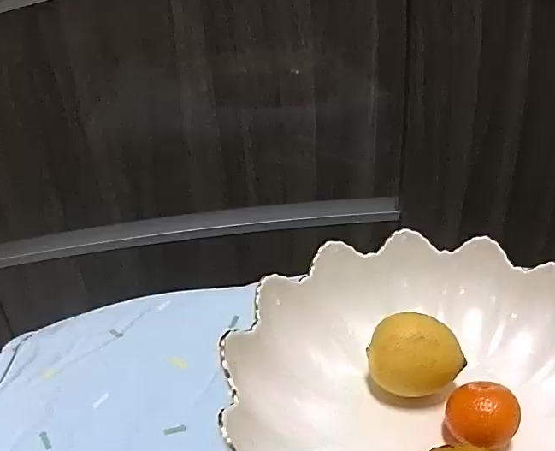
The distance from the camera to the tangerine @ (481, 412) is 0.273 m.
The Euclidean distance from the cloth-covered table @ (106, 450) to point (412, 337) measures 0.207 m.
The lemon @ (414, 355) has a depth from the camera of 0.303 m.
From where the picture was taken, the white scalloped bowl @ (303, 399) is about 0.320 m away.
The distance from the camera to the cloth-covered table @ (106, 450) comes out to 0.299 m.
